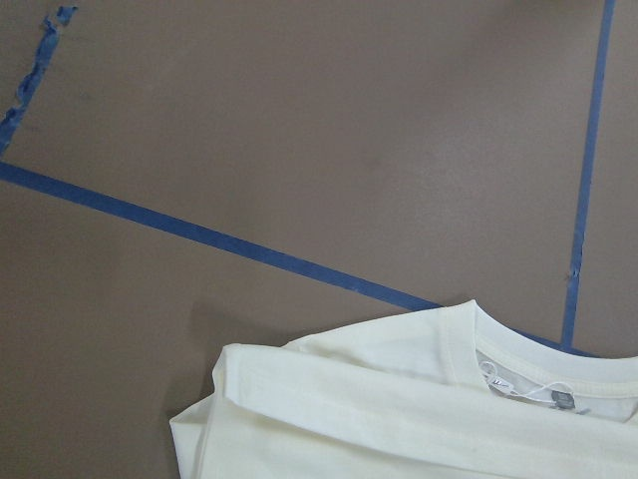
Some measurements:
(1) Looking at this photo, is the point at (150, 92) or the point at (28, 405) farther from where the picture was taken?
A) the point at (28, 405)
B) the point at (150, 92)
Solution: B
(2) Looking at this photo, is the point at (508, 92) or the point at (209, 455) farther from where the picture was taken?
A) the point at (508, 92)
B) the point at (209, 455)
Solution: A
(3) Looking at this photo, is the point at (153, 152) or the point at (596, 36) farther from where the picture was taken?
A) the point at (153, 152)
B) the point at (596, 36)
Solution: B
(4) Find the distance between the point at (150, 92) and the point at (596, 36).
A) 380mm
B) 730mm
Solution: A
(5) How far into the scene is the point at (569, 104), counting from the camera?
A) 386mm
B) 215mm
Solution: A
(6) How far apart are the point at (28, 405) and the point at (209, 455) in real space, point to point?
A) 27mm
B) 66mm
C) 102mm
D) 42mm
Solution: C
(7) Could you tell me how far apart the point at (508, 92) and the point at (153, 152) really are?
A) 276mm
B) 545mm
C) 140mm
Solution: A
